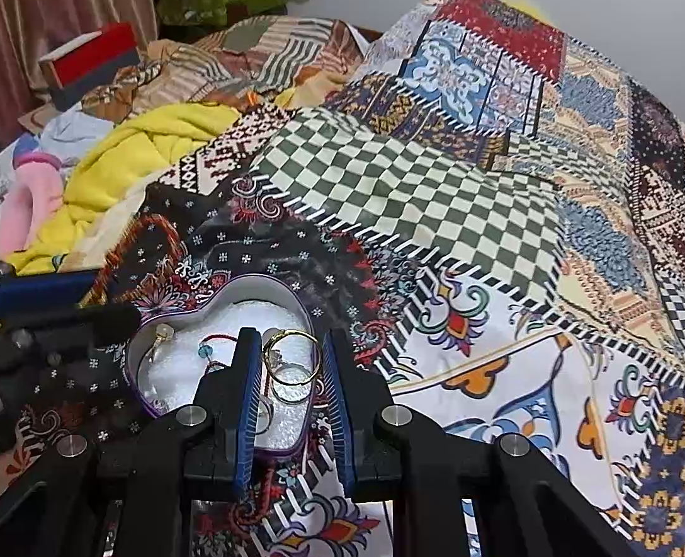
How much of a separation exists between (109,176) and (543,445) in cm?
48.3

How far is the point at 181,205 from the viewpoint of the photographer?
28.2 cm

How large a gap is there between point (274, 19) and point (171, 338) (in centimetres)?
109.0

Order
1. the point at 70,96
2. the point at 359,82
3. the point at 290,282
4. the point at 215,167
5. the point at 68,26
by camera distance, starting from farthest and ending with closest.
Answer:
the point at 68,26
the point at 70,96
the point at 359,82
the point at 215,167
the point at 290,282

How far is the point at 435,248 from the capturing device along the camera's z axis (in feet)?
0.835

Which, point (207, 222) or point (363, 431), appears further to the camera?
point (207, 222)

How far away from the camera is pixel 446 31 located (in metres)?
0.520

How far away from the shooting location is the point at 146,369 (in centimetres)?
18.6

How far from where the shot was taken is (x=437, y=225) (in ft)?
0.877

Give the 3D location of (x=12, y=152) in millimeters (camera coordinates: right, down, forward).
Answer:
(-738, -276, 609)

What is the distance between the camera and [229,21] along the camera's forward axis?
102.1cm

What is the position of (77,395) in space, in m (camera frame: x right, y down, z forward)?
(-0.165, 0.080, 0.199)

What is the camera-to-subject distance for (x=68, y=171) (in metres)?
0.513

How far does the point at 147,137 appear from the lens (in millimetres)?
408

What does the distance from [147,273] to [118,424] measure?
0.118 metres

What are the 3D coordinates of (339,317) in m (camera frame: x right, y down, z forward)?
(-0.002, 0.024, 0.245)

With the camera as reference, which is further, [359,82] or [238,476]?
[359,82]

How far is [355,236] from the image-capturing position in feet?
0.895

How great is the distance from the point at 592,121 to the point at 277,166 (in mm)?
523

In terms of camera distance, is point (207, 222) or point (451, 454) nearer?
point (451, 454)

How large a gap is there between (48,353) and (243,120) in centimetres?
33.9

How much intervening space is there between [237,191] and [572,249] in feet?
0.864

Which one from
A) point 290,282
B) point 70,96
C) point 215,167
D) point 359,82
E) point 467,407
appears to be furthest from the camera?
point 70,96
